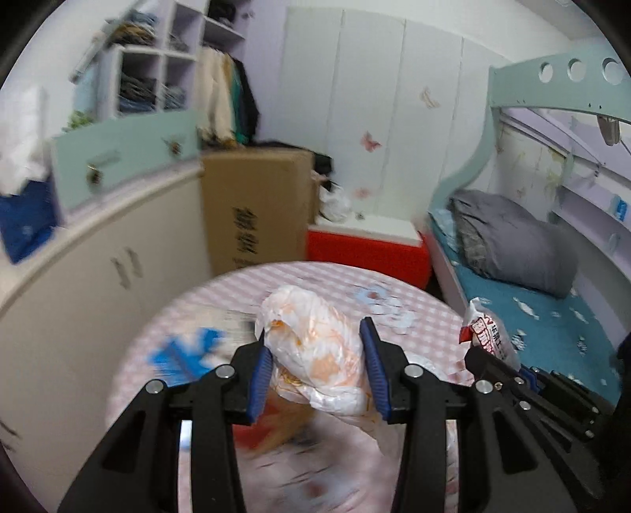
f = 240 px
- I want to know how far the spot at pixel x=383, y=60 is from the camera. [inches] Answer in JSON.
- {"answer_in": 42.0}
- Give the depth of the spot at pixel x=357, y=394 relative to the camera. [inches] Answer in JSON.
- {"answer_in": 3.7}
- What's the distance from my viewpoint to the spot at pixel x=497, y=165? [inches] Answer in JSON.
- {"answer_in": 49.1}
